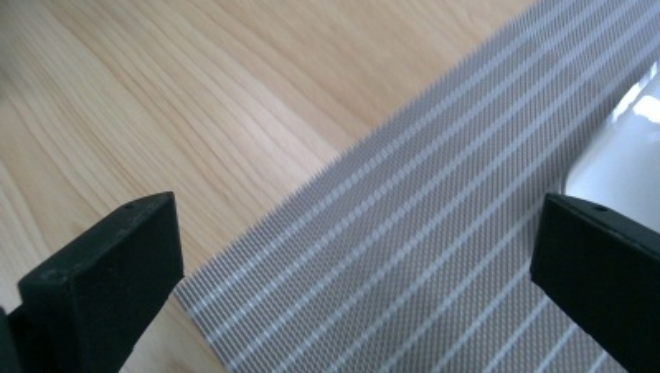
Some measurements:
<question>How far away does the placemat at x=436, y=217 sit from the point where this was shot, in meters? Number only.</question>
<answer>0.158</answer>
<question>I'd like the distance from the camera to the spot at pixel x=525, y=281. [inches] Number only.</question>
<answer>5.8</answer>
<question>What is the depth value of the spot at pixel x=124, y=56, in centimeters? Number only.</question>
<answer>19.6</answer>
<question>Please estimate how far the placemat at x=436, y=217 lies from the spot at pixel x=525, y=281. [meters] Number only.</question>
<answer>0.043</answer>
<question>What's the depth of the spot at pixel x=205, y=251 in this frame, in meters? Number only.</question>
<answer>0.150</answer>
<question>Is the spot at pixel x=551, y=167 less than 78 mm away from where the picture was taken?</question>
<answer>No.</answer>
